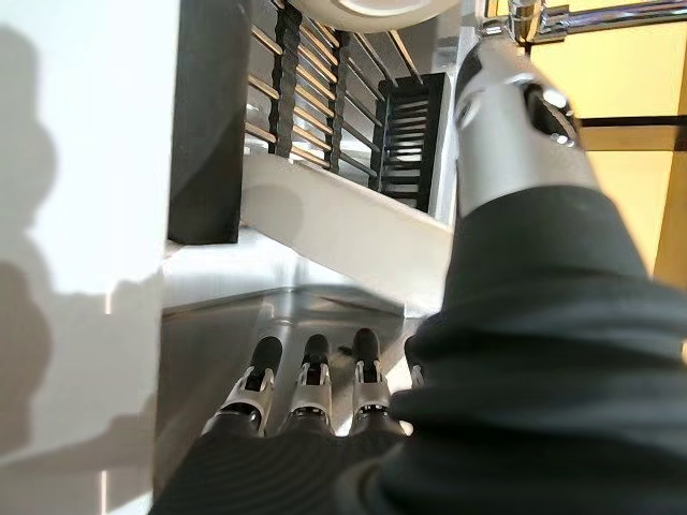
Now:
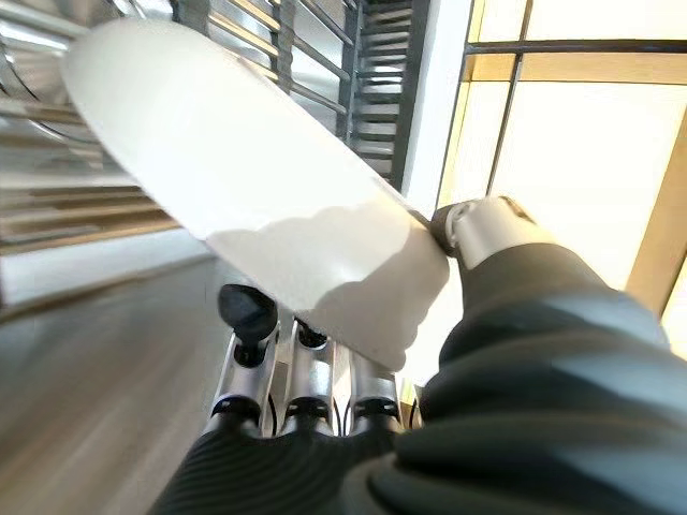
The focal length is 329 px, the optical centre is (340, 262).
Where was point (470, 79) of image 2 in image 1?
hidden
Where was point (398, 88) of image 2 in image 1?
[419, 157]
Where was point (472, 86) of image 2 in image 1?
hidden
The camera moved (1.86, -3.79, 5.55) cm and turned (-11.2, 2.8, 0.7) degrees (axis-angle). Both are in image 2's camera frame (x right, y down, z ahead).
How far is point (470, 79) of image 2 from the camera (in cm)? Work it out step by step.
Same point in image 1: hidden, so can't triangulate
Depth by eye ≈ 42.5 cm
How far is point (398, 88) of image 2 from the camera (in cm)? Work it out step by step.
Same point in image 1: (419, 157)
Lens distortion: small
Without the rotation = (419, 157) rotated by (11.2, -2.8, -0.7) degrees = (406, 81)
Disparity in x = 406 - 398 = 8 px, too small to triangulate
Depth by eye ≈ 32.5 cm
